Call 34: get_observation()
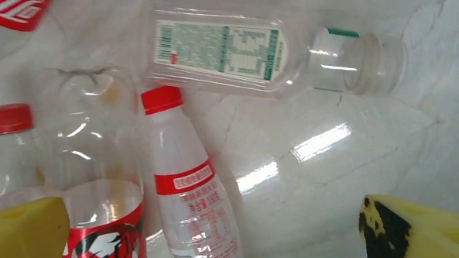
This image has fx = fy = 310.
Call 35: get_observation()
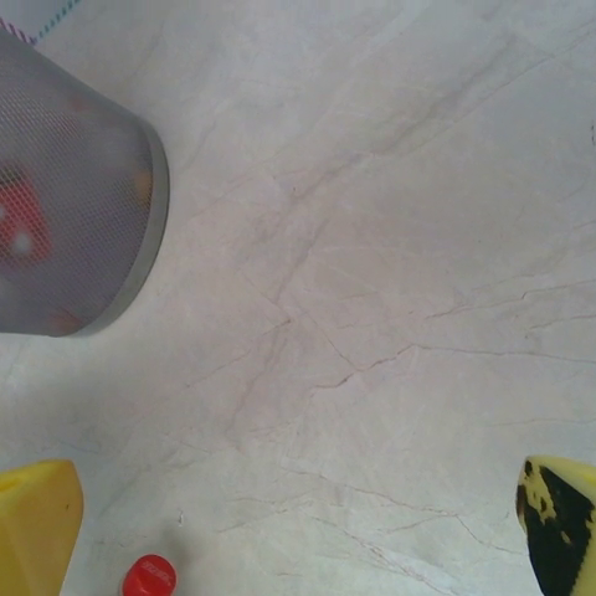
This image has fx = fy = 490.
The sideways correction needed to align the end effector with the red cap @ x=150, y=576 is 0.089m to the left.
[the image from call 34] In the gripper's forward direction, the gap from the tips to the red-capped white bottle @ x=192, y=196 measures 0.091m.
